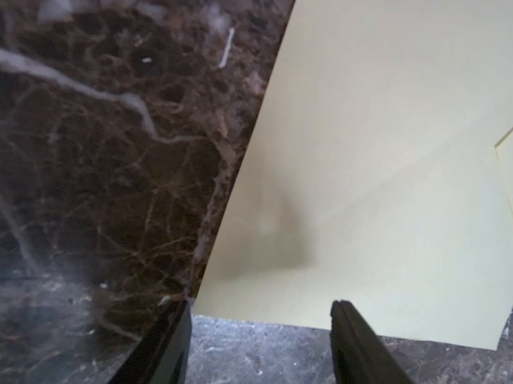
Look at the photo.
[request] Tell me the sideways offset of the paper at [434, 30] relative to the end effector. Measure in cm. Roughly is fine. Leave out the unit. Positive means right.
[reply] 7
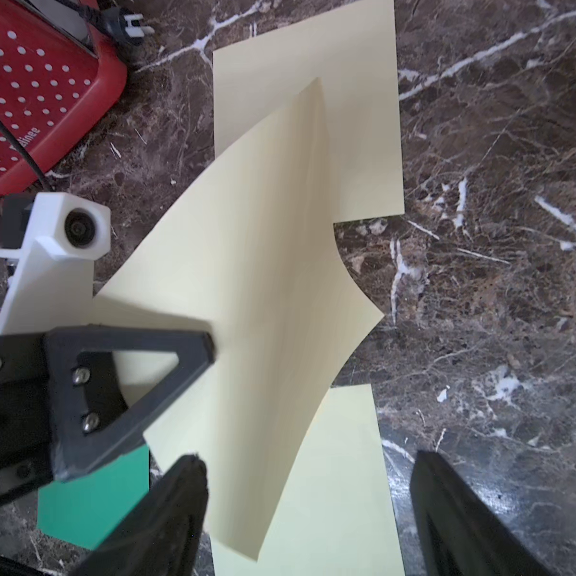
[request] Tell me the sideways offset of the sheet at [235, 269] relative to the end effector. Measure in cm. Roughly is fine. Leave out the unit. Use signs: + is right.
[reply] -4
